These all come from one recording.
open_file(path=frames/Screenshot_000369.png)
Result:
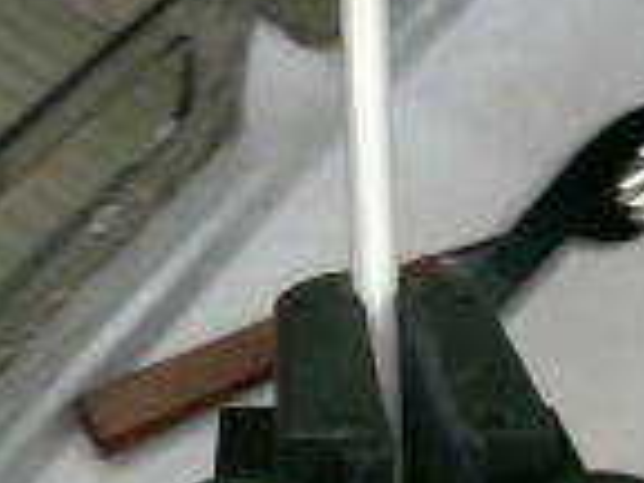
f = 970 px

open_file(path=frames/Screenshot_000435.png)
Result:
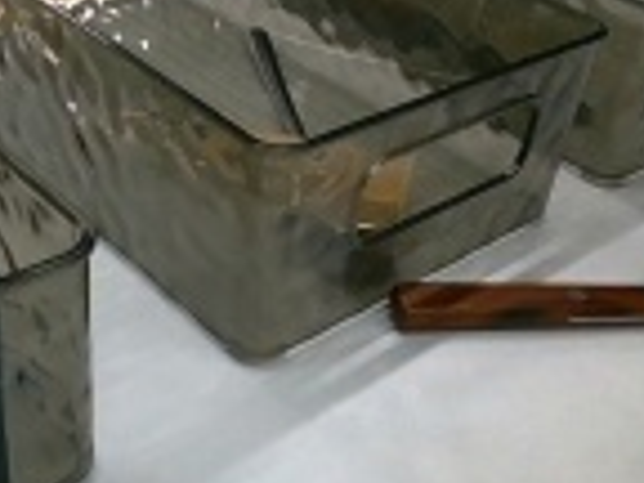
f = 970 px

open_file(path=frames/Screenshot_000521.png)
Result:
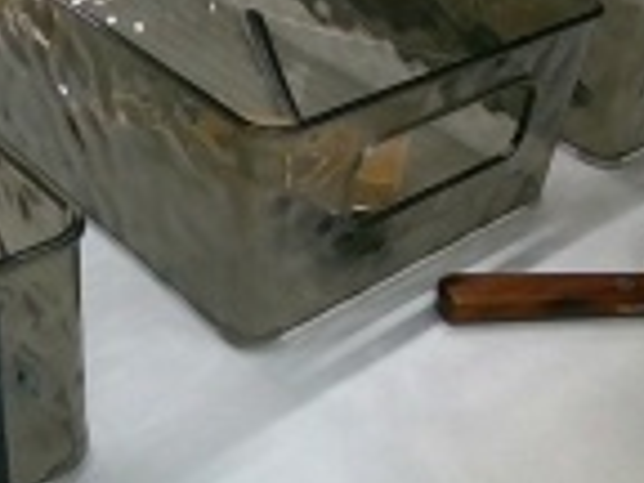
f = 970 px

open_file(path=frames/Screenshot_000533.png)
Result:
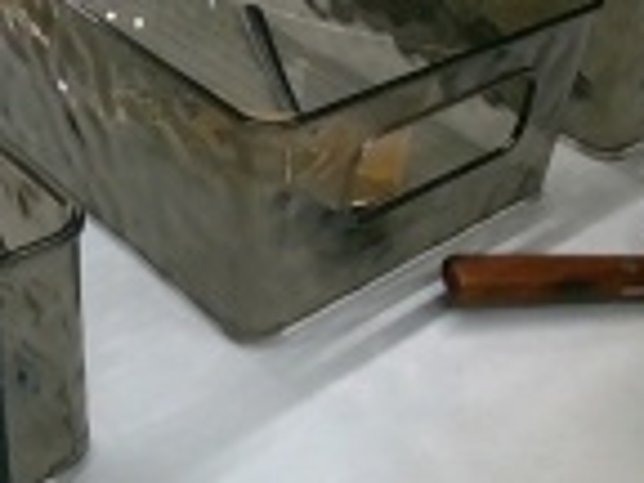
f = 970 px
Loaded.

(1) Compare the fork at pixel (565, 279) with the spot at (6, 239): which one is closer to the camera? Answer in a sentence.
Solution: Out of the fork at pixel (565, 279) and the spot at (6, 239), closest to the camera is the spot at (6, 239).
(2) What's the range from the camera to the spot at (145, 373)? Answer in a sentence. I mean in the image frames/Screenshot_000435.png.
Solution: The spot at (145, 373) lies at roughly 28.3 centimetres from the camera.
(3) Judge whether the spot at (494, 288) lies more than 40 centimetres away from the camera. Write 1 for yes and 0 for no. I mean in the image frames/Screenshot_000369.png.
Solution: 0
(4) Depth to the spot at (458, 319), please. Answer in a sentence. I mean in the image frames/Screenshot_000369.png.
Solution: The distance between the lens and the spot at (458, 319) is 9.5 centimetres.
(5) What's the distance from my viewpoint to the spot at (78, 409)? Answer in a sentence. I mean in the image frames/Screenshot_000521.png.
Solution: Seen from the camera, the spot at (78, 409) lies at a depth of 23.5 centimetres.
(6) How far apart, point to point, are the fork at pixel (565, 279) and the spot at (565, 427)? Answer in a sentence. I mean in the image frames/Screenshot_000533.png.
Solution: The distance separating the fork at pixel (565, 279) and the spot at (565, 427) is roughly 5.5 centimetres.
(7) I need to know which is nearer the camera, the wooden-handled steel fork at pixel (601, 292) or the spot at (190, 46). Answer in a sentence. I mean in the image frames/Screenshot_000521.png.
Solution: Looking at the wooden-handled steel fork at pixel (601, 292) and the spot at (190, 46), what sits nearer the lens is the wooden-handled steel fork at pixel (601, 292).
